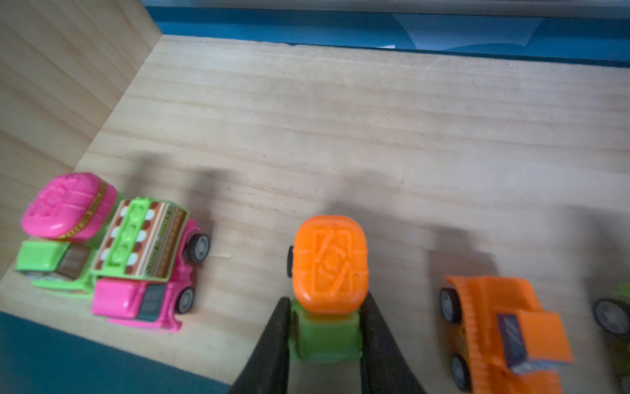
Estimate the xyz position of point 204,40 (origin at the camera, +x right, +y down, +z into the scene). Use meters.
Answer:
(-0.095, -0.110, 0.186)

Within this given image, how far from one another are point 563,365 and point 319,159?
0.387 feet

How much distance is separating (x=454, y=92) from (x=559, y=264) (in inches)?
4.02

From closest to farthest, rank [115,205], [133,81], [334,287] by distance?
[334,287] < [115,205] < [133,81]

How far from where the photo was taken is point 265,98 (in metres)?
0.155

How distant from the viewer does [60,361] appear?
4.08 inches

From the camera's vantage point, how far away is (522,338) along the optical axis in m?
0.069

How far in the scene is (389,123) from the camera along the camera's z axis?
0.458 feet

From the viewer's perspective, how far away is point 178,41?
187 mm

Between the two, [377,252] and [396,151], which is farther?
[396,151]

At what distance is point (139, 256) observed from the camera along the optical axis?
86 mm

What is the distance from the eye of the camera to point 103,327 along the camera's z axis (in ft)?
0.353

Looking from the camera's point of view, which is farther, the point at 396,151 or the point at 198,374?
the point at 396,151

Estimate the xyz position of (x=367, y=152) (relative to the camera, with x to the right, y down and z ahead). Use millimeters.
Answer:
(30, -16, 133)

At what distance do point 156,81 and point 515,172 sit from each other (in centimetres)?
24.6

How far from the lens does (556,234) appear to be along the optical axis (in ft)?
0.351

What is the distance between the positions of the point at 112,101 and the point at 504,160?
0.252 m
